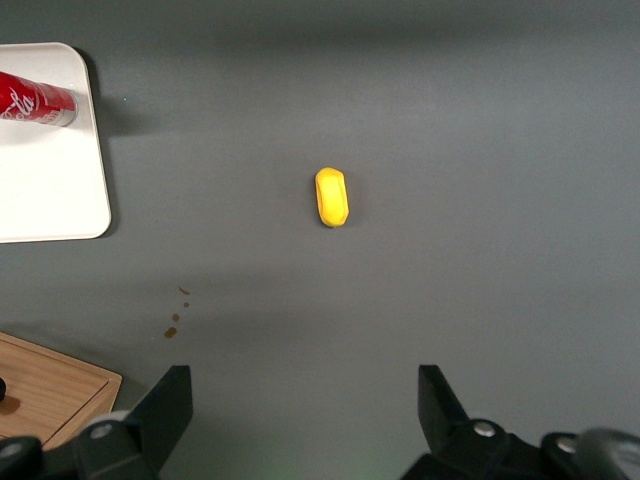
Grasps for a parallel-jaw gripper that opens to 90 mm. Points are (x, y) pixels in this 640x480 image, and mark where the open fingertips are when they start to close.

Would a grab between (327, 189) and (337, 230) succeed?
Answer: No

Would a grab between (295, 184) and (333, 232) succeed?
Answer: No

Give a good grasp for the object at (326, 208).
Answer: [[310, 198], [352, 193]]

